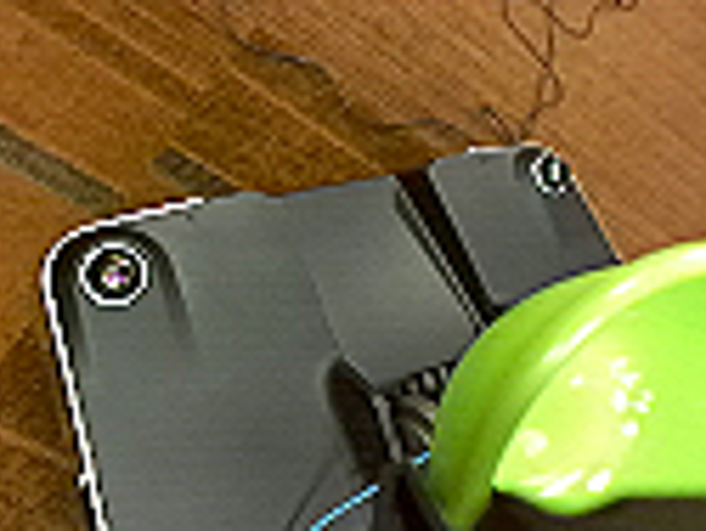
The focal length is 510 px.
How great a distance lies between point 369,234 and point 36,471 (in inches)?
19.10

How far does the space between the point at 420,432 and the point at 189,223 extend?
279 millimetres

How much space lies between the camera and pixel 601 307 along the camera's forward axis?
12.2cm

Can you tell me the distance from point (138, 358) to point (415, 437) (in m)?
0.243

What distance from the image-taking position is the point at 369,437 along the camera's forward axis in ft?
1.449

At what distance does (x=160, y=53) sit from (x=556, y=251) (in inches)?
26.57

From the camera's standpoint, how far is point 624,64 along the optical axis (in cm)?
124.3

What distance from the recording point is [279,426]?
0.445 m

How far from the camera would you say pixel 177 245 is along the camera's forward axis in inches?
18.13

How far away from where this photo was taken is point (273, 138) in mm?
860

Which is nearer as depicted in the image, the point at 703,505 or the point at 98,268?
the point at 703,505

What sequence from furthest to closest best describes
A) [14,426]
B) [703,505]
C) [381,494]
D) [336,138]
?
1. [336,138]
2. [14,426]
3. [381,494]
4. [703,505]

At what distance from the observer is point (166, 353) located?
17.30 inches

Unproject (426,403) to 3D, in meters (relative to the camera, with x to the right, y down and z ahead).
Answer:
(0.065, 0.124, 0.461)

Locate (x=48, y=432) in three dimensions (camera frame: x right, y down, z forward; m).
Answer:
(-0.372, 0.203, 0.613)

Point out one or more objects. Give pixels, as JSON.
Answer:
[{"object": "lime green bowl", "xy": [663, 375]}]

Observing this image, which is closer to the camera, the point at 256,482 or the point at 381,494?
the point at 381,494

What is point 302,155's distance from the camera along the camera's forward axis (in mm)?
874
